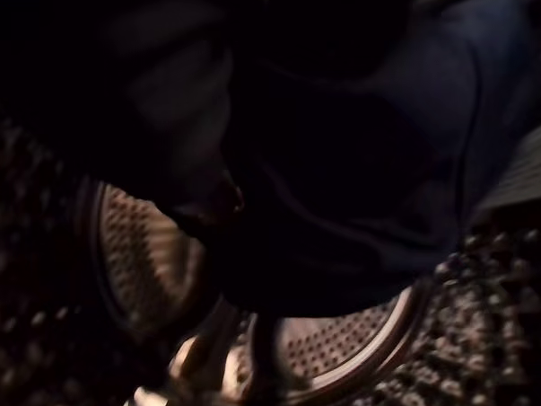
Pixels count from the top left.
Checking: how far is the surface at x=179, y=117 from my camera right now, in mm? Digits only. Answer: 74
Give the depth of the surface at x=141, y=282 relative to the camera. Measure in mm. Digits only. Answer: 378
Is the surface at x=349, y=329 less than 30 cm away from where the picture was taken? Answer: no
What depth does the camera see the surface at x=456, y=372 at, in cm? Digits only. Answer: 35.2
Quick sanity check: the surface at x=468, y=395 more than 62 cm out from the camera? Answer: no
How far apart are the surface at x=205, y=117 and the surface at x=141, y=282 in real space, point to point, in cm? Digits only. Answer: 36.4
